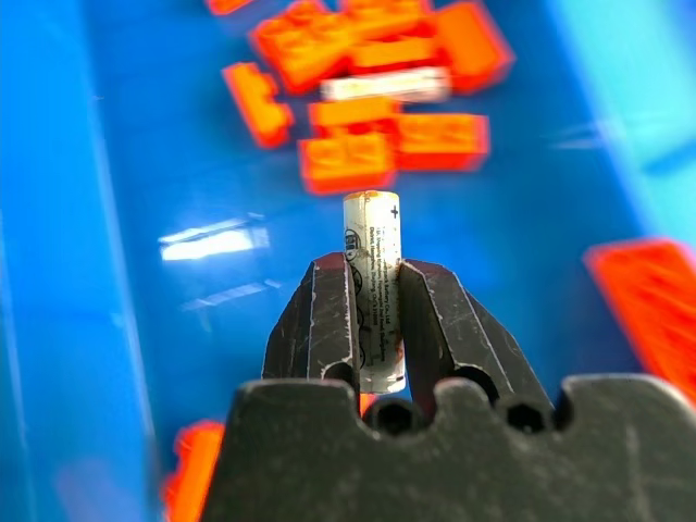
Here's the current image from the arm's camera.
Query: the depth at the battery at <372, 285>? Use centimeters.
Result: Approximately 10.8 centimeters.
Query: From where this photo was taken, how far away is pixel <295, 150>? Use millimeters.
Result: 173 millimeters or so.
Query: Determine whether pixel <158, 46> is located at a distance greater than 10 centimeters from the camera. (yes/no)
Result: Yes
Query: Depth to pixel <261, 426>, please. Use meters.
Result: Pixel <261, 426> sits about 0.057 meters away.
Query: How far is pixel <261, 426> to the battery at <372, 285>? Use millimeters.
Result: They're about 57 millimeters apart.
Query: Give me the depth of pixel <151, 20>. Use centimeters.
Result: It's about 18.8 centimeters away.
